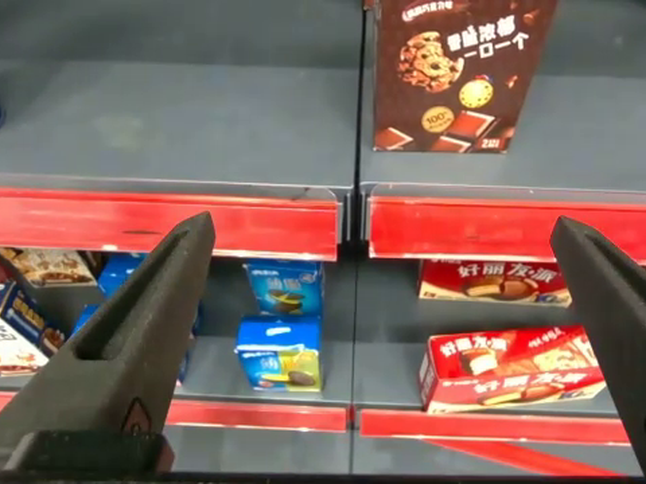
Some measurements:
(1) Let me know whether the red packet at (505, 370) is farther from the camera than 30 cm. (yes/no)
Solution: yes
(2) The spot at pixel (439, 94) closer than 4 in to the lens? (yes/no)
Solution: no
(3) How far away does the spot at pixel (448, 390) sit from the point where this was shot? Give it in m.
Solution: 0.524 m
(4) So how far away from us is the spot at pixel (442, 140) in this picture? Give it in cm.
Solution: 29.7 cm
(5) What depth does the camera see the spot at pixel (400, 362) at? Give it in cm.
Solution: 62.3 cm
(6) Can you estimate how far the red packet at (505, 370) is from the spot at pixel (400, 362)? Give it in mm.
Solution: 156 mm
